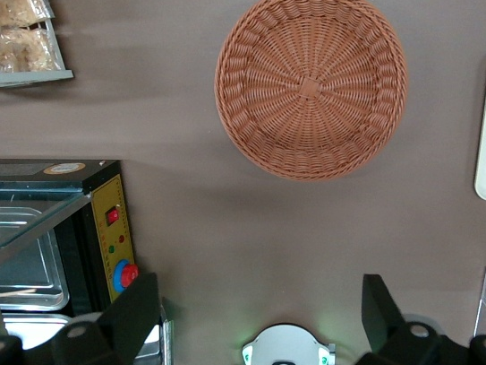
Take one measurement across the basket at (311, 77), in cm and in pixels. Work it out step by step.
Real size ≈ 29.0 cm
Edges: (215, 82), (406, 82)
Size in pixels = 406 - 215 = 191 px
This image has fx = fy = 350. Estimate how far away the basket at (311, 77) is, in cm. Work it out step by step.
Depth = focal length * real size / size in pixels = 350 * 29.0 / 191 = 53.1 cm
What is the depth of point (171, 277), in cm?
71.0
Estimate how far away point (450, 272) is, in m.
0.68
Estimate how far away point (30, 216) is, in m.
0.50
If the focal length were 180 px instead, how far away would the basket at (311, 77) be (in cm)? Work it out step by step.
Depth = focal length * real size / size in pixels = 180 * 29.0 / 191 = 27.3 cm
